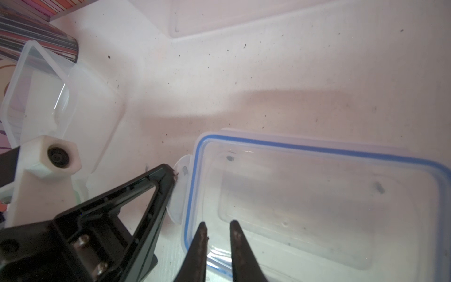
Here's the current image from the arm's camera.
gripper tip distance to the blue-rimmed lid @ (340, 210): 9.9 centimeters.
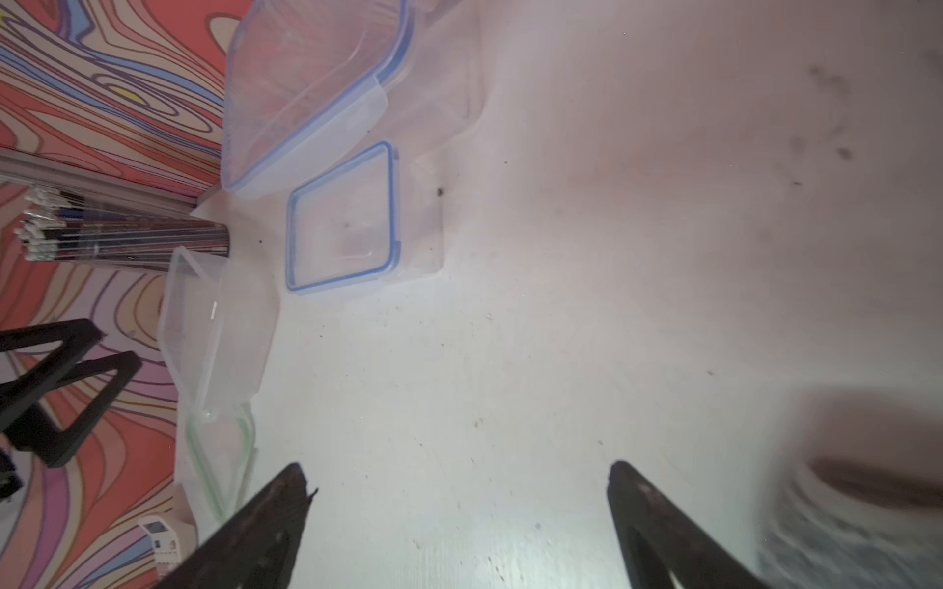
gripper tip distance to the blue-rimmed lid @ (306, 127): 22.0 centimeters.
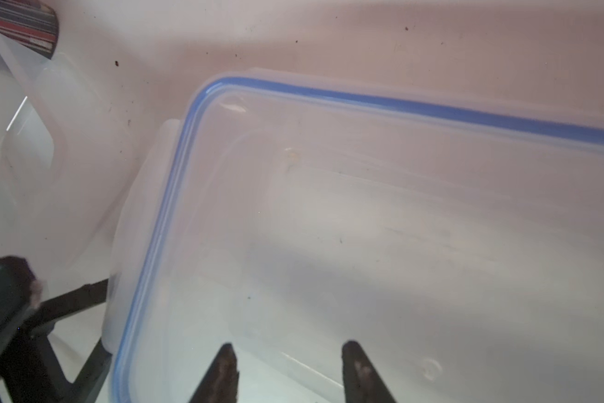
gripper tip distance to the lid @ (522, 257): 13.4 centimeters.
